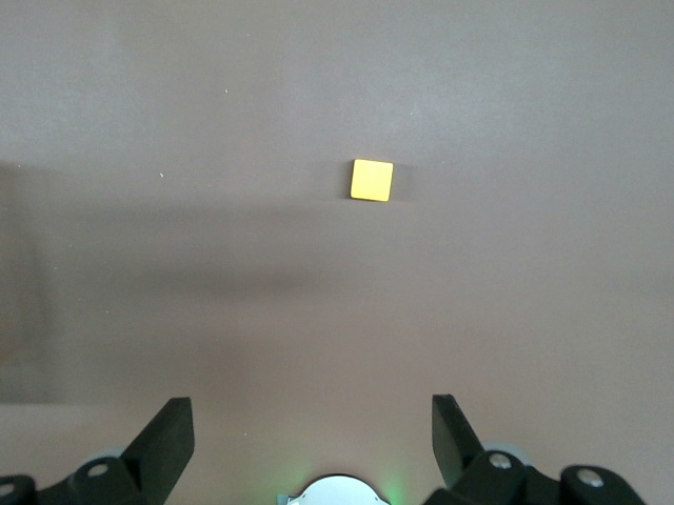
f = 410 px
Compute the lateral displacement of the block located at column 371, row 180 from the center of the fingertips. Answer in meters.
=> 0.056 to the right
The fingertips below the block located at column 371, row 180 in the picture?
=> yes
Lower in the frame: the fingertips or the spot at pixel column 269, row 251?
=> the fingertips
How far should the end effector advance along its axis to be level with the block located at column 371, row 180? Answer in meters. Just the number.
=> 0.384
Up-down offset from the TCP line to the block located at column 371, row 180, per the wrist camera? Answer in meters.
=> 0.112 up
